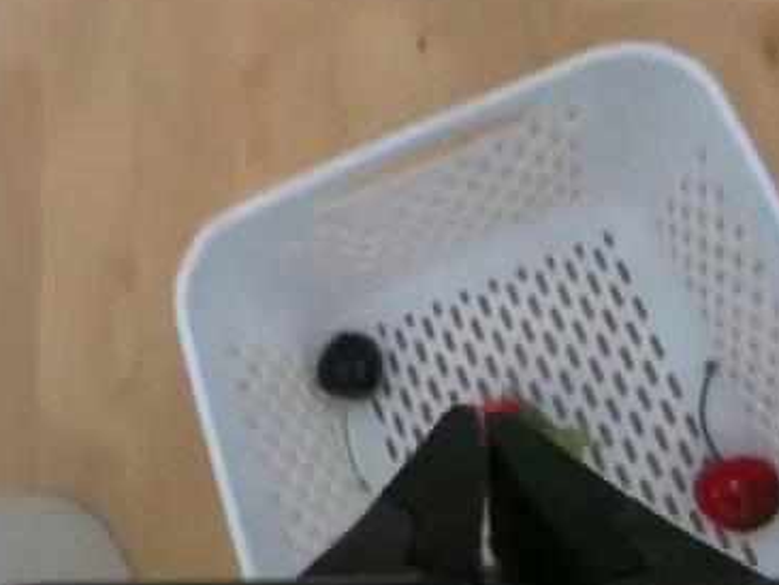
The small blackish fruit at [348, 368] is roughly 2.3 centimetres across.
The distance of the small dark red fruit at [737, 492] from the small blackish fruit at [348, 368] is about 13.2 centimetres.
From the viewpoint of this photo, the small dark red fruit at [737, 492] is 21.4 centimetres away.
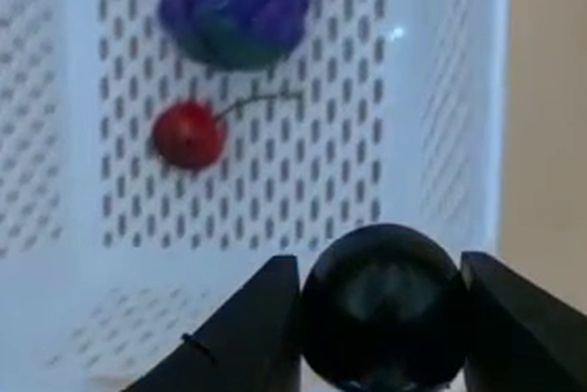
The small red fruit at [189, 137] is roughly 2.4 centimetres across.
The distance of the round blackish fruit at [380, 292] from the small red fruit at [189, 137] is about 15.0 centimetres.
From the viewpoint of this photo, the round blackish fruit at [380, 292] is 9.6 centimetres away.
